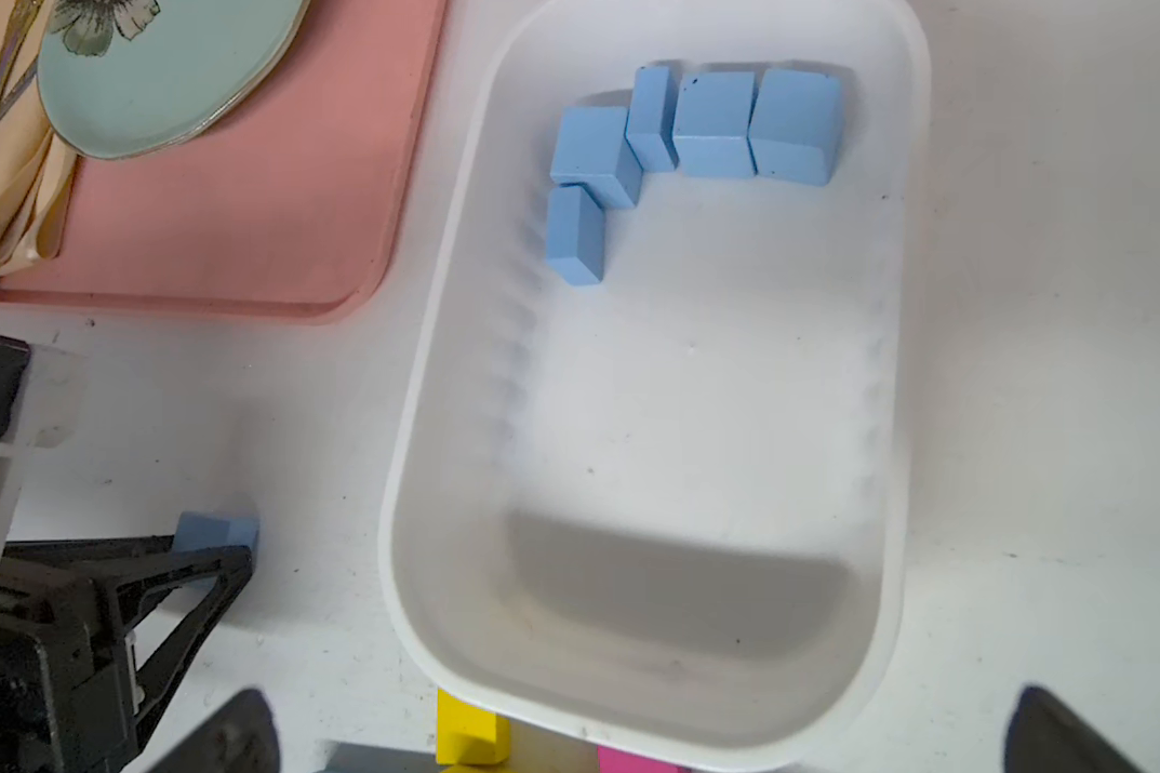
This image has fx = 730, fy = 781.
width across the narrow blue block near (594, 158): 0.03 metres.
less depth (the pink tray near (248, 221) vs the narrow blue block near (594, 158)): The narrow blue block.
distance between the narrow blue block near (594, 158) and the pink tray near (248, 221): 0.20 metres.
